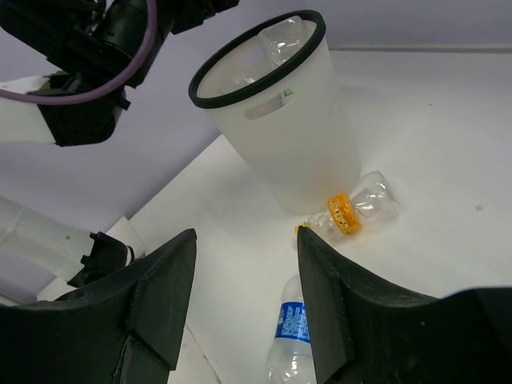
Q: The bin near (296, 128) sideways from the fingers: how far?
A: right 5.4 cm
